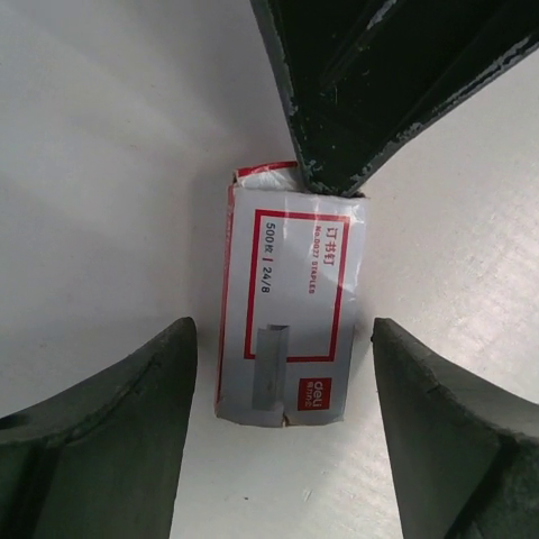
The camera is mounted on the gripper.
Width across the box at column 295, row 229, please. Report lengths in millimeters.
38 mm
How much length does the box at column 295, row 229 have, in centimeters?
7.1 cm
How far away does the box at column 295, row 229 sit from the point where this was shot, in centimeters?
13.3 cm
